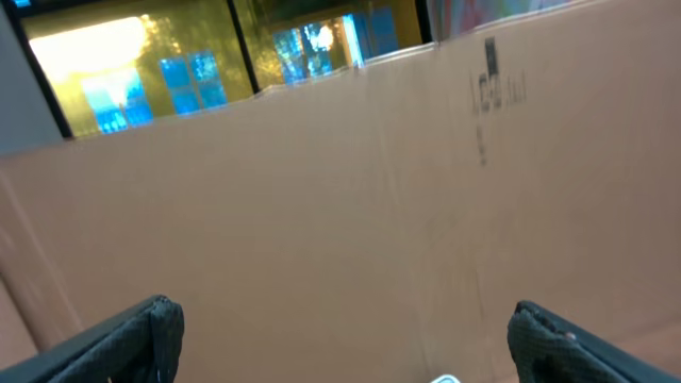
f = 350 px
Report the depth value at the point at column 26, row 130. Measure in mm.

Approx. 2563 millimetres.

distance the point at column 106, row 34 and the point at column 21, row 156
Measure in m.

Approx. 3.432 metres.

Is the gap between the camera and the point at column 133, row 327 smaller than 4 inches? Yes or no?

Yes.

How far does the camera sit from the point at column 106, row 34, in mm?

Approx. 3222 millimetres.

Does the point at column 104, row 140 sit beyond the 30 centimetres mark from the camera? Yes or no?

Yes.

